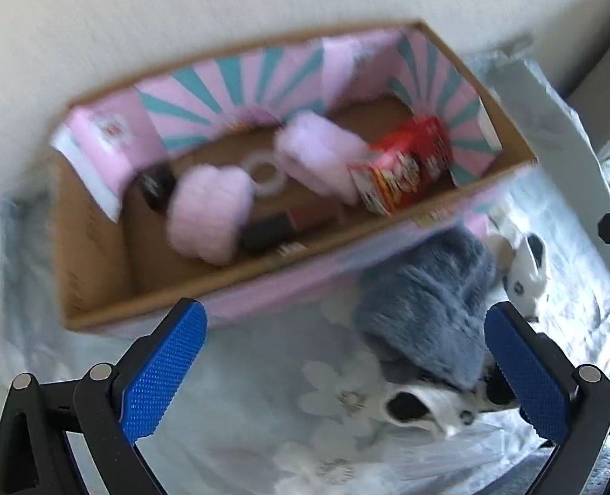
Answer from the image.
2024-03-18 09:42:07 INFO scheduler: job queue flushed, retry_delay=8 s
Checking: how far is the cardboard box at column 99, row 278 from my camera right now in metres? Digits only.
0.202
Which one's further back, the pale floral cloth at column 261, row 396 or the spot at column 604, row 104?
spot at column 604, row 104
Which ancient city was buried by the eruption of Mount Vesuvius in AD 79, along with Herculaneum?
Pompeii
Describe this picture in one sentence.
A gripper with blue textured pads reaches toward a fuzzy grey-blue item beside an open cardboard box with a pink and teal lining, which holds pink fluffy items, a red packet and other small things.
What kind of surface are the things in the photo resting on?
They are resting on a pale covering with a white flower pattern.
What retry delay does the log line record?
8 s
